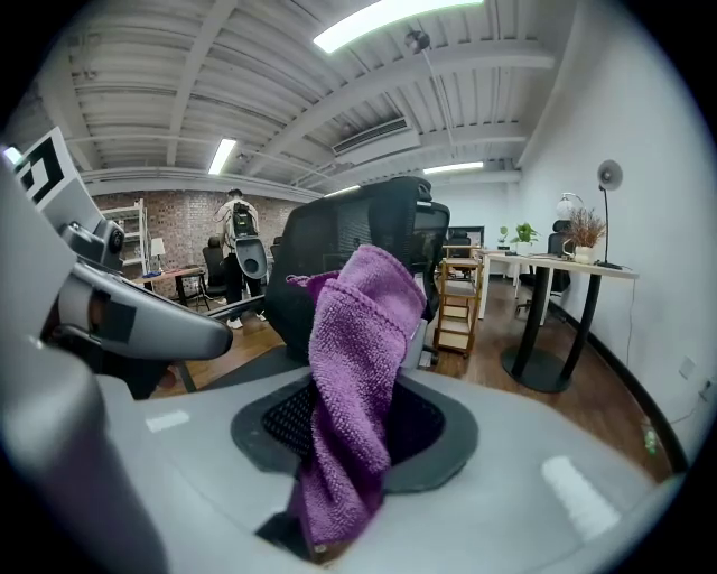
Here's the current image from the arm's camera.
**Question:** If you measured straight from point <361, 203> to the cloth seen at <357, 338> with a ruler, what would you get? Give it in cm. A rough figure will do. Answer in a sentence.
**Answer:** The direct distance between point <361, 203> and the cloth seen at <357, 338> works out to 43cm.

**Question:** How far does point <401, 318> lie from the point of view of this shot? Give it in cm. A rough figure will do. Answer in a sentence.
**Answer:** In camera coordinates, point <401, 318> has a depth of 9cm.

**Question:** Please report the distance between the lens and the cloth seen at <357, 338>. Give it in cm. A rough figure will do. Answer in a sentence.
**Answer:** From the lens, the cloth seen at <357, 338> is about 7cm away.

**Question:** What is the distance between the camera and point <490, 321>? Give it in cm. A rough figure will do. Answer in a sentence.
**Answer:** From the viewpoint of this photo, point <490, 321> is 155cm away.

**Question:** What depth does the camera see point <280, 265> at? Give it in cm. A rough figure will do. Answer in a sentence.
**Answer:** Point <280, 265> has a depth from the camera of 55cm.

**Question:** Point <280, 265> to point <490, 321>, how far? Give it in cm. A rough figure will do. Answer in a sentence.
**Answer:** Measured point to point, point <280, 265> and point <490, 321> are 205cm apart.

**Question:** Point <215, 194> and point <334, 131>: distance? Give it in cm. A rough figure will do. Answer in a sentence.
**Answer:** The segment joining point <215, 194> and point <334, 131> has a length of 285cm.

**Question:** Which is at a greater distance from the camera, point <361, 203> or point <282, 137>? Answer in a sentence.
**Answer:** Of point <361, 203> and point <282, 137>, the one sitting further away is point <282, 137>.

